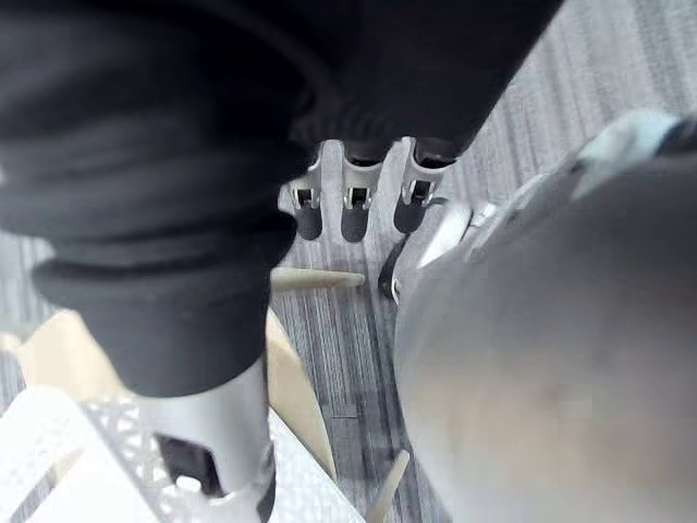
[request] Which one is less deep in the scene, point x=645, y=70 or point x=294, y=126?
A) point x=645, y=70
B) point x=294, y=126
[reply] B
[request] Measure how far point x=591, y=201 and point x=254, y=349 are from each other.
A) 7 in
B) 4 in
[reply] B
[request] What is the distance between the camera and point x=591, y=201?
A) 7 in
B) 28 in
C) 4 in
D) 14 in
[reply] C
